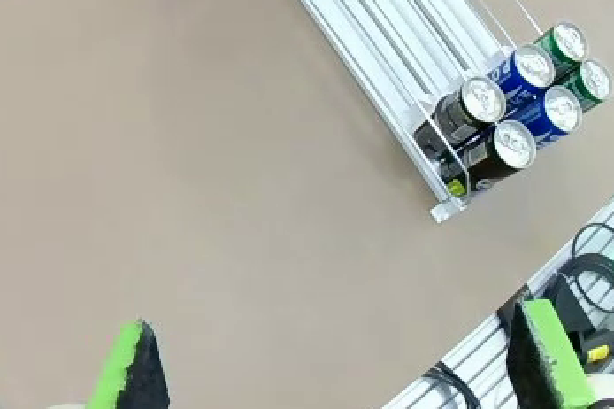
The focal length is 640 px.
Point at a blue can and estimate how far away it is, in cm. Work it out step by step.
Pixel: (524, 77)
Endpoints: (510, 54), (536, 97)
Size in pixels = √((536 − 510)² + (97 − 54)²) = 50 px
Real size ≈ 5.3 cm
Depth = focal length × real size / size in pixels = 640 × 5.3 / 50 = 67.8 cm
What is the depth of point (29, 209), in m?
0.581
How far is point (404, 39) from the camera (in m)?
0.774
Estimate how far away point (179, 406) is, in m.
0.558
